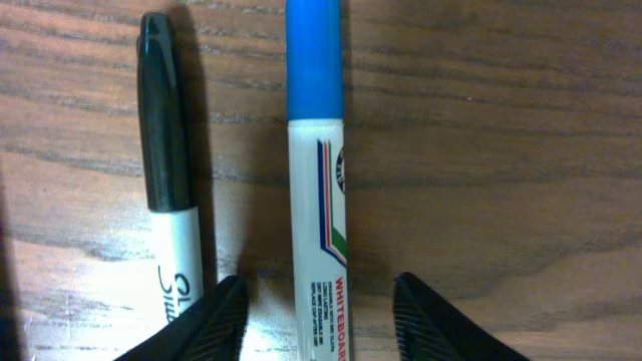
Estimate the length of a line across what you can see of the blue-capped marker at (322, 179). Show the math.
True size ≈ 1.4 cm
Endpoints: (290, 181), (344, 179)
Size in pixels = √((344 − 290)² + (181 − 179)²) = 54 px
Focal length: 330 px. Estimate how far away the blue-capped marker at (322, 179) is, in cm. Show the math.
Distance = focal length × true size ÷ size in pixels = 330 × 1.4 ÷ 54 = 8.6 cm
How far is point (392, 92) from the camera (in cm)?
9.8
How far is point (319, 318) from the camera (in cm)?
8.7
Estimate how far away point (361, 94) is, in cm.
9.7
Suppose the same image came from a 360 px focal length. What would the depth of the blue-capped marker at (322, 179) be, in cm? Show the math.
Distance = focal length × true size ÷ size in pixels = 360 × 1.4 ÷ 54 = 9.3 cm
